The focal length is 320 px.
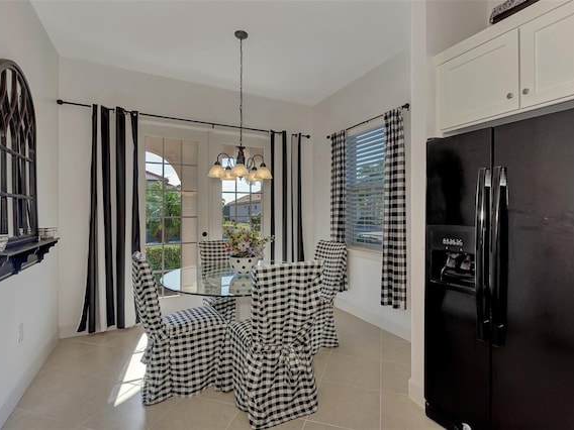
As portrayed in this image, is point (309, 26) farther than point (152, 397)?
Yes

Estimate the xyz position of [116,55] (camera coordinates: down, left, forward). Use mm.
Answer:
(-1633, 1731, 3324)

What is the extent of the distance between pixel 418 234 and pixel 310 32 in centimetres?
205

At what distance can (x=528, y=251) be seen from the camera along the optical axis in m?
1.42

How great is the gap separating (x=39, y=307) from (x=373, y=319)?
10.5ft

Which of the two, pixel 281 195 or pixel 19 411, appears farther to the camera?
pixel 281 195

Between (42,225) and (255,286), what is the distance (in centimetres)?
219

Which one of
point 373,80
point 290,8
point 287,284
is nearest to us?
point 287,284

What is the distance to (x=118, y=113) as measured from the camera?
349 centimetres

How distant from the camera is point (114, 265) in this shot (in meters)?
3.50

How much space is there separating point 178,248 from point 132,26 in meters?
2.34

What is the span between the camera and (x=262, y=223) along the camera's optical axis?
4433 mm

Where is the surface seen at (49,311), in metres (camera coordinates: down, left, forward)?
(0.87, 2.14, 2.97)

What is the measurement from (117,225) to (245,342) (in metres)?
2.20

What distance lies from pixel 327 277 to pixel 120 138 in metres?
2.65

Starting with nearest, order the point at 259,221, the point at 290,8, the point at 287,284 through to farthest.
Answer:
the point at 287,284
the point at 290,8
the point at 259,221

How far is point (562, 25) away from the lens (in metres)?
1.41

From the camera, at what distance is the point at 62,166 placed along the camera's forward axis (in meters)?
3.33

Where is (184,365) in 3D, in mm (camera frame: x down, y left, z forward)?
(1052, 710, 2252)

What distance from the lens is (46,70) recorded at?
297cm

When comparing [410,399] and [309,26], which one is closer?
[410,399]

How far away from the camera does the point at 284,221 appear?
4.44 metres

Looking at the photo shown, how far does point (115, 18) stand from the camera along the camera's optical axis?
8.94 ft
